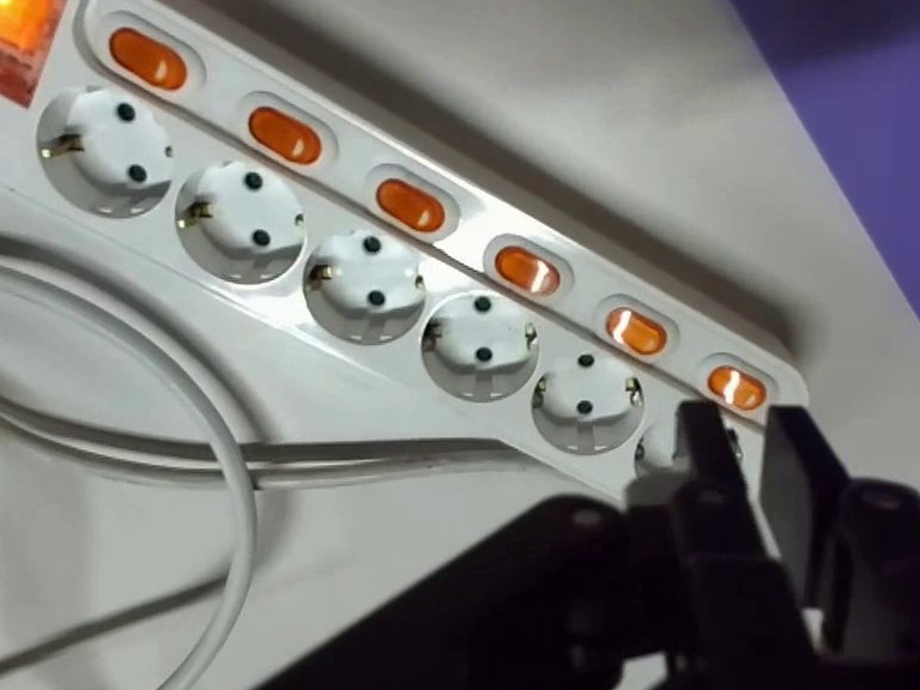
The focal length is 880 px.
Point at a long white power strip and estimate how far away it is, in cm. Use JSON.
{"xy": [16, 61], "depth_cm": 25.0}
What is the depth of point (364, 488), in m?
0.354
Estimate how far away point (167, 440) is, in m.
0.340
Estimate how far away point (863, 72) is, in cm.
29.6
